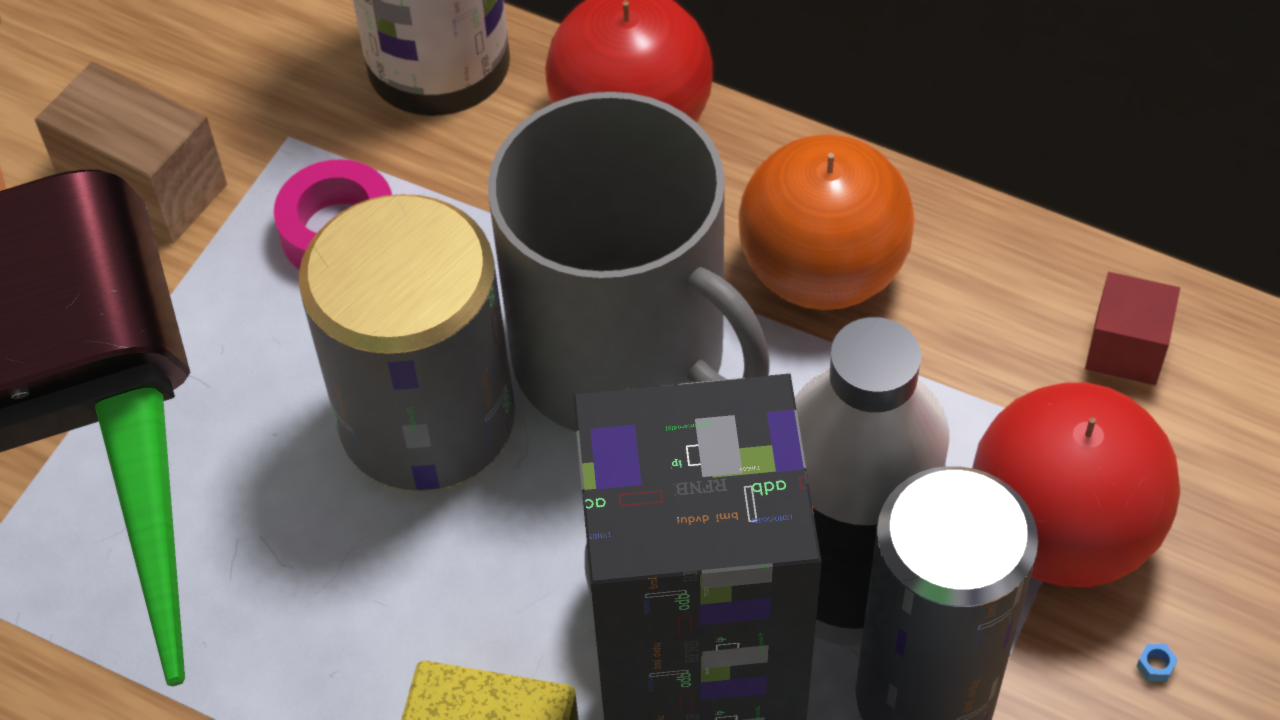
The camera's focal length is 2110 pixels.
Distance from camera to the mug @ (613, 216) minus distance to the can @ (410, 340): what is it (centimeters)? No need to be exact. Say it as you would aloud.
twelve centimetres
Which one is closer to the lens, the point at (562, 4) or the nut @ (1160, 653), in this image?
the nut @ (1160, 653)
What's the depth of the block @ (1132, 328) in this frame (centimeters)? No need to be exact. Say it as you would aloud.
eighty-seven centimetres
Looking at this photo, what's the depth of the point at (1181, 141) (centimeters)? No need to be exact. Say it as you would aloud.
one hundred twenty-five centimetres
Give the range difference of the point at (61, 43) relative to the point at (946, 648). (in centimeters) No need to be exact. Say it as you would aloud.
thirty centimetres
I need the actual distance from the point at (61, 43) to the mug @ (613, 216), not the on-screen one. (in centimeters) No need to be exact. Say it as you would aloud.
thirty centimetres
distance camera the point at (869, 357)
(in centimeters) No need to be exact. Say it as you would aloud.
seventy-one centimetres
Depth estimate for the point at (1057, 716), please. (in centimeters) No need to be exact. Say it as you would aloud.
eighty-one centimetres
